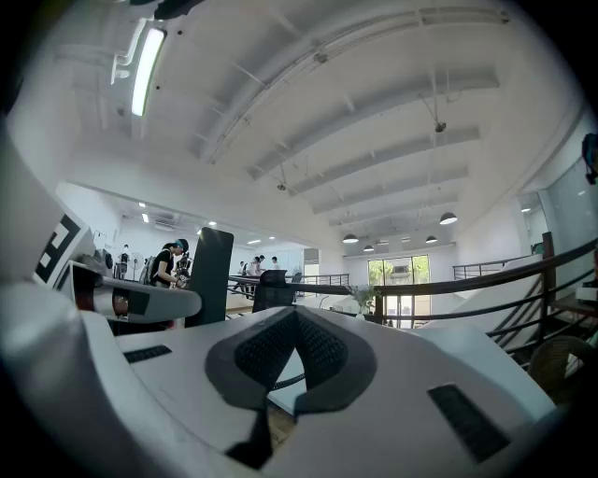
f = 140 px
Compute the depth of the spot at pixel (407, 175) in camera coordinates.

That's 3286mm.

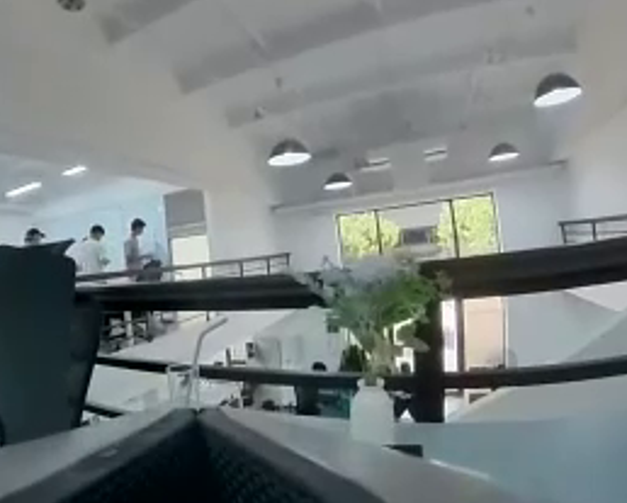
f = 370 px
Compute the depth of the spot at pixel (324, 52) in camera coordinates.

That's 4474mm.

